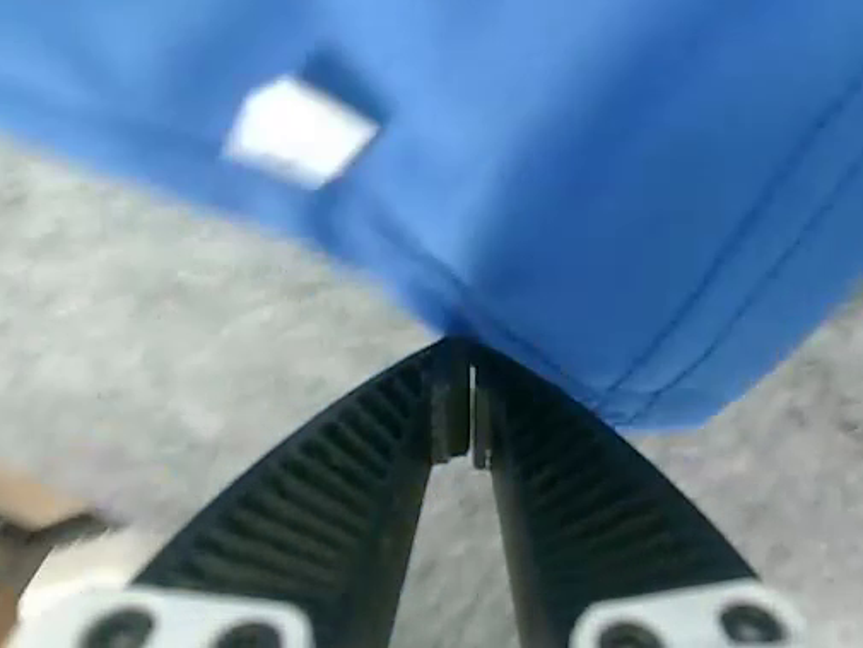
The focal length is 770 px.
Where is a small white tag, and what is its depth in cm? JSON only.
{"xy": [298, 134], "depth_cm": 11.8}
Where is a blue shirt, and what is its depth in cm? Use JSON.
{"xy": [609, 67], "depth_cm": 10.4}
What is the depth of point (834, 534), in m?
0.162
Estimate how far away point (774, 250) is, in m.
0.115
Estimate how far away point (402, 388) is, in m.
0.116
